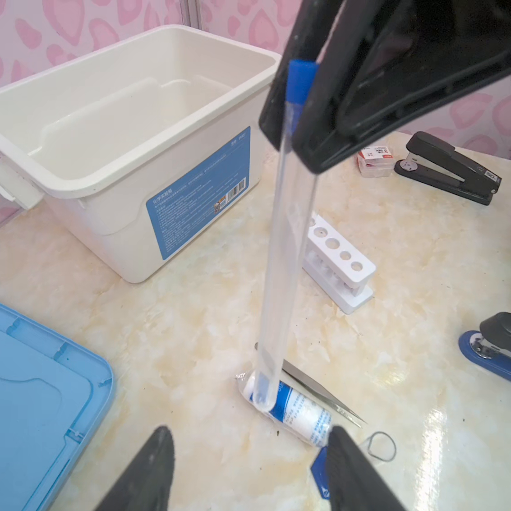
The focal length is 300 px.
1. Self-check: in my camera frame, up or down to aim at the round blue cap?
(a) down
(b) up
b
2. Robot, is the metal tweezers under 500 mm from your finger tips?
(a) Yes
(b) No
a
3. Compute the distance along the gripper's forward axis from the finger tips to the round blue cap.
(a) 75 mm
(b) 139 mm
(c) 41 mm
c
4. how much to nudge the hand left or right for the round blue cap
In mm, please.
17 mm right
